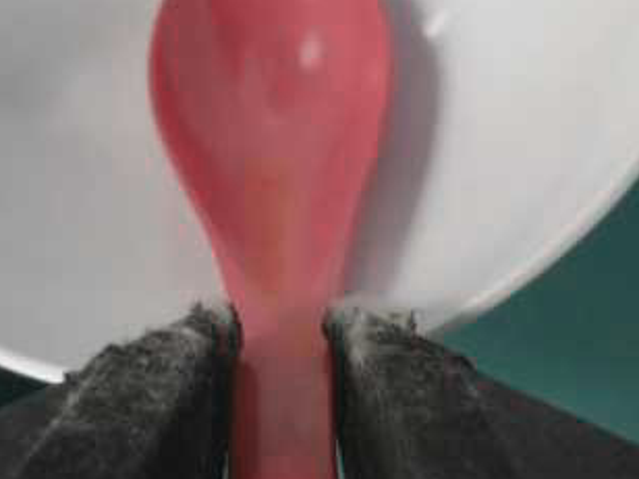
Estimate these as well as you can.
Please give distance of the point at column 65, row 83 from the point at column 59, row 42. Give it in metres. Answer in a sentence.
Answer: The estimated distance from the point at column 59, row 42 to the point at column 65, row 83 is 0.007 metres.
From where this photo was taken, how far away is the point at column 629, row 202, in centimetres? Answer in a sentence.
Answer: The point at column 629, row 202 lies at roughly 21.9 centimetres from the camera.
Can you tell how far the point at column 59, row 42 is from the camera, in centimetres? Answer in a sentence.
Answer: The point at column 59, row 42 is at a depth of 21.3 centimetres.
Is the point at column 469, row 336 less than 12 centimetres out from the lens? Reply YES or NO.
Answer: NO
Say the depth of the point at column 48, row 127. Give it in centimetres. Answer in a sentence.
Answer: The distance from the camera to the point at column 48, row 127 is 20.7 centimetres.
